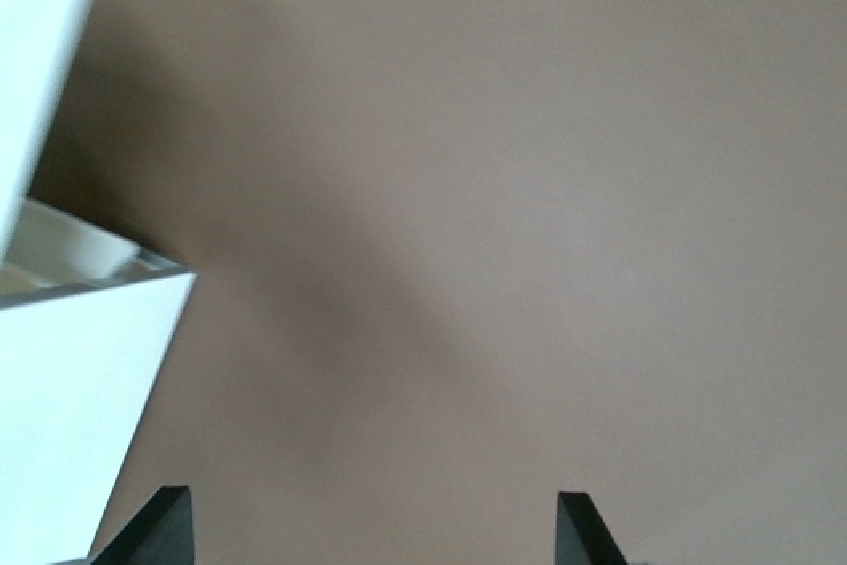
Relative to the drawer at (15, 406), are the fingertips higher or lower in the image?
Lower.
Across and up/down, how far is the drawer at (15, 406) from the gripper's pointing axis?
21.0 centimetres left / 2.9 centimetres down.
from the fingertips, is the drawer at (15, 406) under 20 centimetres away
Nope.
